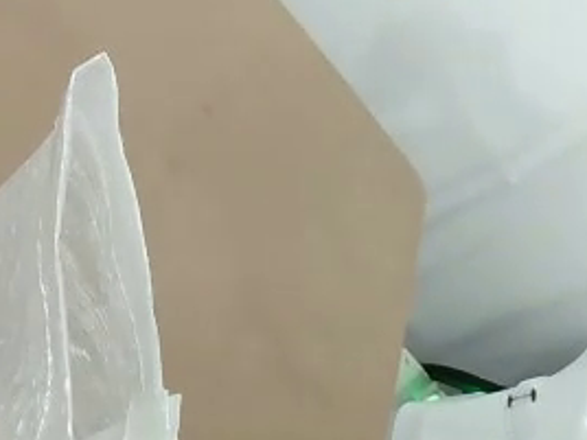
1. Tell me the distance from the viewpoint to the spot at pixel (180, 241). Use inches.
21.6 inches
2. So how far is the spot at pixel (417, 1) from the spot at pixel (217, 167) in inches?
25.4 inches
3. Not the pixel distance, the real one: how far is the spot at pixel (270, 187) from the spot at pixel (180, 241) in inches?
5.2 inches
